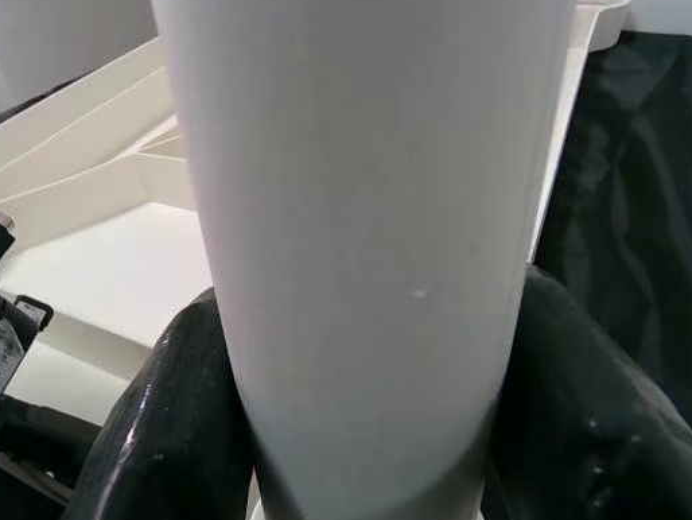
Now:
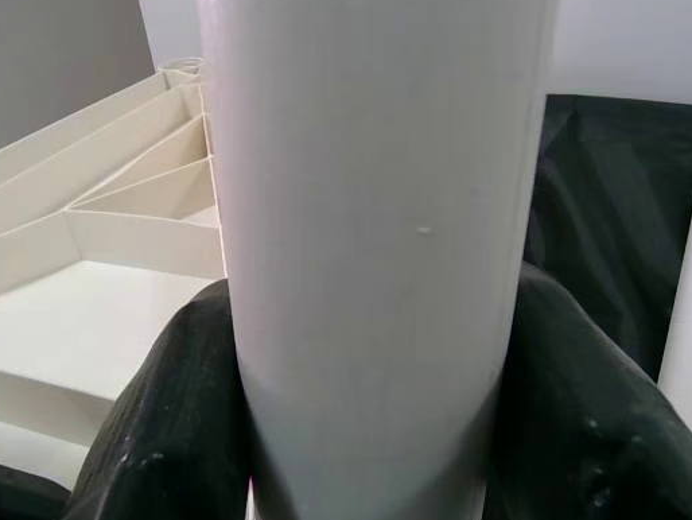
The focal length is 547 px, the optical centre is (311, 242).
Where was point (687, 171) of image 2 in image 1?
out of view
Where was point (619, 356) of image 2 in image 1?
on the gripper
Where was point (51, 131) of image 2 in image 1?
[116, 67]
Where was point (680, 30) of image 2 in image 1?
out of view
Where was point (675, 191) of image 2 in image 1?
out of view
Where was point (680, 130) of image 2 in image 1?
out of view
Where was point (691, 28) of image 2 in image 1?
out of view
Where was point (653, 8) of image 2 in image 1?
out of view
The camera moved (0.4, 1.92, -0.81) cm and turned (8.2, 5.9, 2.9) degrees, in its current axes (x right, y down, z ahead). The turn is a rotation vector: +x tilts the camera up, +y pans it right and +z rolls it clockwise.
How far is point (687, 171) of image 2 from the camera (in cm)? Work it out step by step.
Match in image 1: out of view, so can't triangulate
Depth by eye ≈ 36.8 cm
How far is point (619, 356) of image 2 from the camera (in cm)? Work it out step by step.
Match in image 1: it moves with the camera, so can't triangulate
Depth by eye ≈ 6.1 cm
